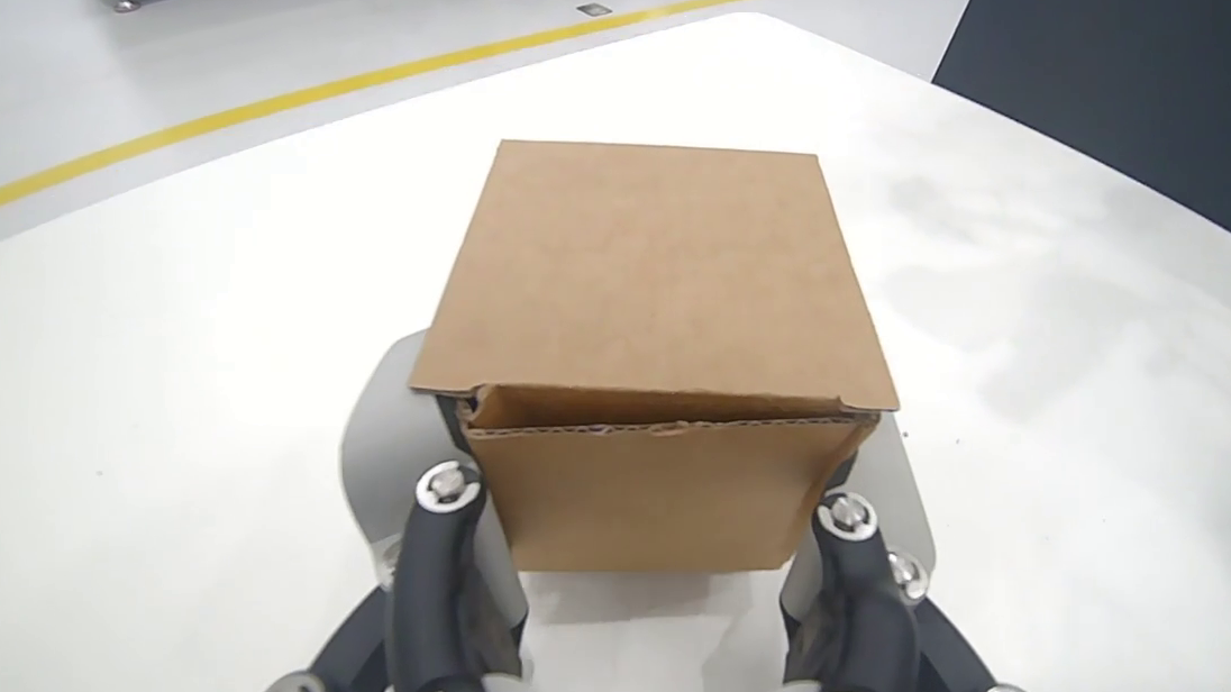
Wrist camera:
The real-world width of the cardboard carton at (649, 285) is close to 0.09 meters.
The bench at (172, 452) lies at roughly 0.18 meters from the camera.
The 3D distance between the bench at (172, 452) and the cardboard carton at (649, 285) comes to 0.18 meters.
